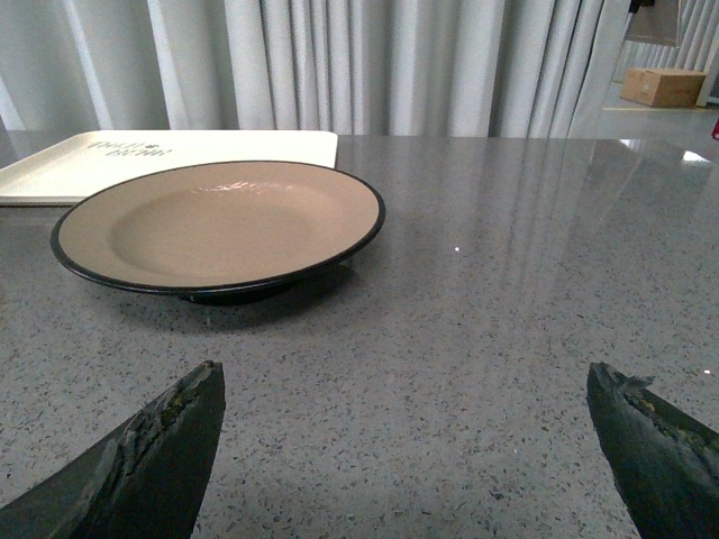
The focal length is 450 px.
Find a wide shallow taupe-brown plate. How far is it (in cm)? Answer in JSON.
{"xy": [219, 219], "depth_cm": 37.2}
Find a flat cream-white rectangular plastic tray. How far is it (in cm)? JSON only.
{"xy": [167, 152], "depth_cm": 60.3}
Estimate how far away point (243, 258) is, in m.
0.324
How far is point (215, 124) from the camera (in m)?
0.725
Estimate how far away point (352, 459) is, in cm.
19.8
